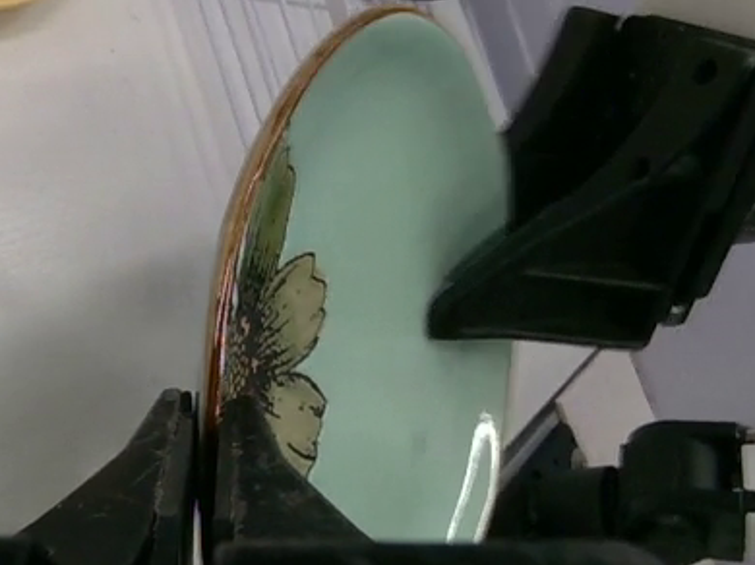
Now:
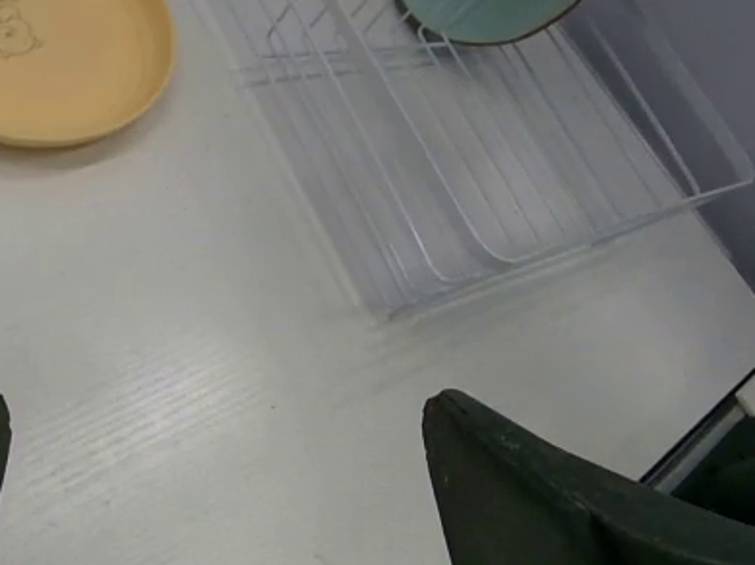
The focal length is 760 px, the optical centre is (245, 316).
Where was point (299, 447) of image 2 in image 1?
hidden
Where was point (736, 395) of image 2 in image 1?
[555, 401]
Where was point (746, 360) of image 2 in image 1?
[566, 368]
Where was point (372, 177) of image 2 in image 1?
hidden
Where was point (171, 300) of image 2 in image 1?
[52, 238]
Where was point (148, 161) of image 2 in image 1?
[40, 54]
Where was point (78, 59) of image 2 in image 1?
out of view
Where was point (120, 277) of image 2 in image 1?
out of view
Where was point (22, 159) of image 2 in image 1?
out of view
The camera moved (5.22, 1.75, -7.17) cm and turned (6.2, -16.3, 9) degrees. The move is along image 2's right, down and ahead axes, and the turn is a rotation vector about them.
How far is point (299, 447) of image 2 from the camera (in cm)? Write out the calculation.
Same point in image 1: hidden, so can't triangulate
Depth ≈ 42.0 cm
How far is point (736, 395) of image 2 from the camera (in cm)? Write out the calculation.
Same point in image 1: (555, 401)
Lens distortion: small
Corrected for the turn = (555, 401) rotated by (-6.2, 16.3, -9) degrees = (877, 430)
Shift in x = 877 − 736 = 141 px
Pixels from centre = 877 − 245 = 632 px
Depth = (focal length × move right − pixels from centre × move ahead) ÷ shift = (760 × 5.22 − 632 × (-7.17)) ÷ 141 = (3967.2 − (-4531.44)) ÷ 141 = 8498.64 ÷ 141 = 60.3 cm
